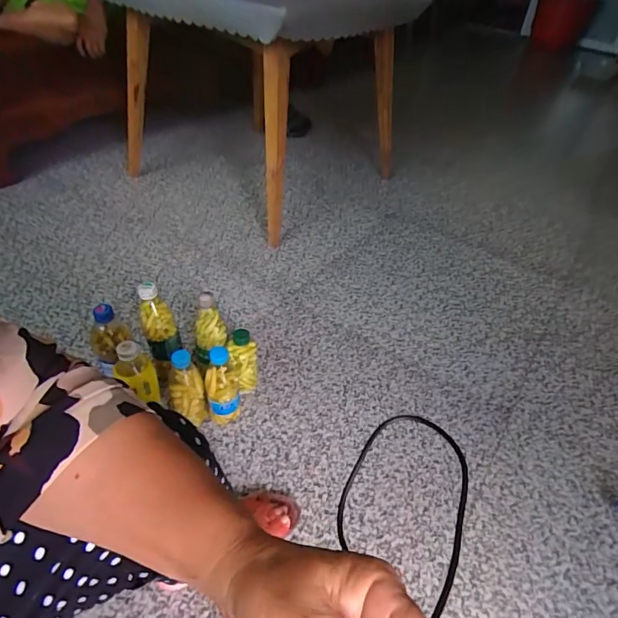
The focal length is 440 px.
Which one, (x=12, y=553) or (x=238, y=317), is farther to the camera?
(x=238, y=317)

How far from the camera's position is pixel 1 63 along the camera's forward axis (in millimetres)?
1365

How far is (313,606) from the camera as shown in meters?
0.190

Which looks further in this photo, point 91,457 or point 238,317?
point 238,317

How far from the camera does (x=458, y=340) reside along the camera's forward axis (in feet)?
3.554

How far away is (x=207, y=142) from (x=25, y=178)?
64.6 cm

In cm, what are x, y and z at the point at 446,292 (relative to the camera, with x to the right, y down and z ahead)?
(38.1, -4.5, 121.1)

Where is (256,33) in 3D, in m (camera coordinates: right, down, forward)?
(-0.114, -0.605, 0.984)

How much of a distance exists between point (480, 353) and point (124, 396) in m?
0.930

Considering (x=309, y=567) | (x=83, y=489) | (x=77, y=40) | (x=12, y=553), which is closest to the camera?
(x=309, y=567)

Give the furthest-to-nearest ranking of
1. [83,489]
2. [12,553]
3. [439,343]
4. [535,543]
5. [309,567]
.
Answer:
[439,343], [535,543], [12,553], [83,489], [309,567]

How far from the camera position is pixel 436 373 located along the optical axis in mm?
996

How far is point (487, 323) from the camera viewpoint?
113.3cm

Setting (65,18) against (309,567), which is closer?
(309,567)

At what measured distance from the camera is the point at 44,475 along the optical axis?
0.262 metres

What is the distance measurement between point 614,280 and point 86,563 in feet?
4.930

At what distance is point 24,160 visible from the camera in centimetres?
152.5

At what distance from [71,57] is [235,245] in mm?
894

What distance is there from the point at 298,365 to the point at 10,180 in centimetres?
129.3

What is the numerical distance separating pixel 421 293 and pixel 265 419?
0.576 meters

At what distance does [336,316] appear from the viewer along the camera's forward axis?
3.657 feet

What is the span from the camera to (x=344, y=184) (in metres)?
1.631

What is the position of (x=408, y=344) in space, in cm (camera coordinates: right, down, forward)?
(24.3, 8.5, 106.5)
